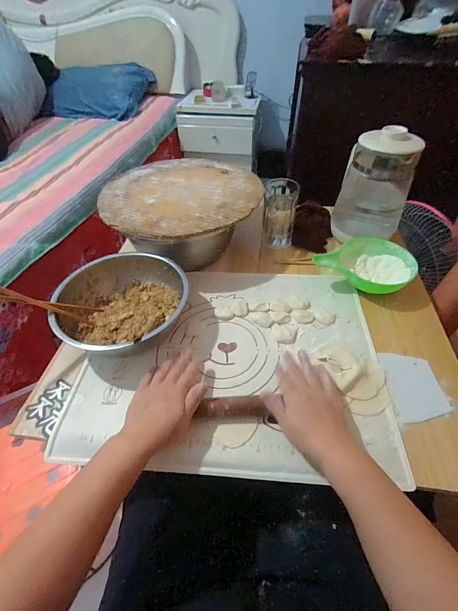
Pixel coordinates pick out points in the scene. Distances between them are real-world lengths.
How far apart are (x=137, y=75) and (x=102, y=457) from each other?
1.977 meters

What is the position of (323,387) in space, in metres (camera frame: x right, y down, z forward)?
(0.137, 0.119, 0.425)

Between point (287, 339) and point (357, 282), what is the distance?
18.2 cm

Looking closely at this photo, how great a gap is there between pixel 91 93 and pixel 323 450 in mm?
1960

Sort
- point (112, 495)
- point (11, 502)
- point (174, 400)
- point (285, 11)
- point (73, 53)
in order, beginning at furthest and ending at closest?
point (73, 53), point (285, 11), point (11, 502), point (174, 400), point (112, 495)

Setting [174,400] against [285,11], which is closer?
[174,400]

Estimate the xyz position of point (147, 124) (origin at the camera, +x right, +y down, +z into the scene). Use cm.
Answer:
(-41.6, -92.9, 150.9)

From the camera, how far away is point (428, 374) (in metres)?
0.478

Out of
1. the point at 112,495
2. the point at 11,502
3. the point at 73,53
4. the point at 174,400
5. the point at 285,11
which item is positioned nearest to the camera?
the point at 112,495

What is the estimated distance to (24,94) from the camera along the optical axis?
55.35 inches

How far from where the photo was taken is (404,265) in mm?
605

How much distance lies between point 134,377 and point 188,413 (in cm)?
13.9

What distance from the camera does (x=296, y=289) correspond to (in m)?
0.618

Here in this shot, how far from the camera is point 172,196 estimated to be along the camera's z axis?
0.641 metres

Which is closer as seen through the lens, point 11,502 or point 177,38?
point 11,502

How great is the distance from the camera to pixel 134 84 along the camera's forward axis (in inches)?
63.25

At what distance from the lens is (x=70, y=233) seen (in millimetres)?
966

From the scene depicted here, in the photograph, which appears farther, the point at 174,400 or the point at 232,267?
the point at 232,267

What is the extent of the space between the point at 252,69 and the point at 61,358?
1971mm

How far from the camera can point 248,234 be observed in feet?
2.302

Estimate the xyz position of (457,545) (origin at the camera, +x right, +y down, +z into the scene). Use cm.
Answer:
(35.4, 37.3, 45.6)

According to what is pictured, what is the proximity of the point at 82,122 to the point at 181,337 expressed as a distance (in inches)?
59.15

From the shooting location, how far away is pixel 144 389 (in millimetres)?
417
